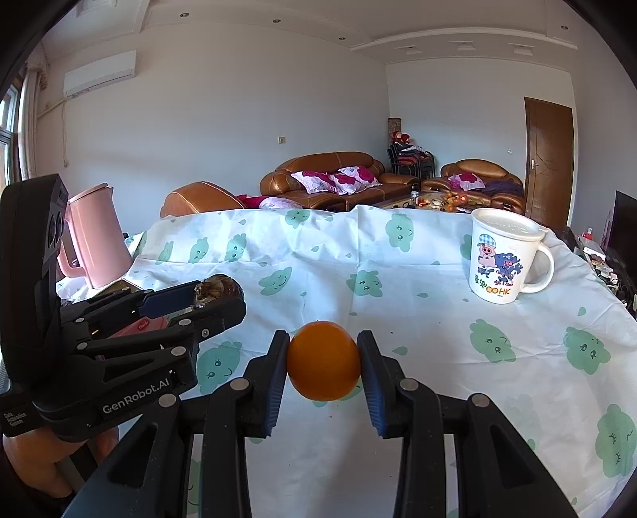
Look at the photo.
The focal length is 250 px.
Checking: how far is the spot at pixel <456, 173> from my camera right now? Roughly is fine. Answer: 310 cm
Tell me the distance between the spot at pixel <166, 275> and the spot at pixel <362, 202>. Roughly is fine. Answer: 238 cm
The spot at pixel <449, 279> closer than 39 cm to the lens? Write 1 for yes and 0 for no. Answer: 1
